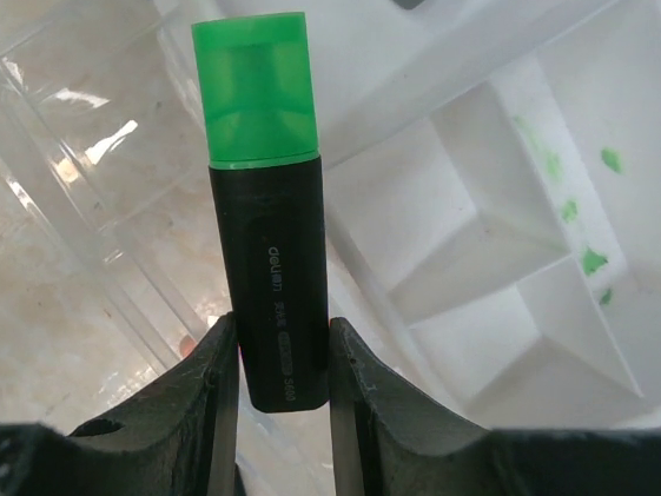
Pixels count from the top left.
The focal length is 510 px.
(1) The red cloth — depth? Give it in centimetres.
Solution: No red cloth in view, so I can't say.
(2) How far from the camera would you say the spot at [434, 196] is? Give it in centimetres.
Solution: It's roughly 19.8 centimetres from the lens.
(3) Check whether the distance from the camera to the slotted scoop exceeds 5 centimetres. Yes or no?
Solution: This photo doesn't show any slotted scoop.
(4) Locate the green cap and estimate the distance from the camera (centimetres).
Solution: [262, 147], 11.4 centimetres
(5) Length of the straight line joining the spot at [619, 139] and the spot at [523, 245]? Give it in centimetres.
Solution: Roughly 5.2 centimetres.
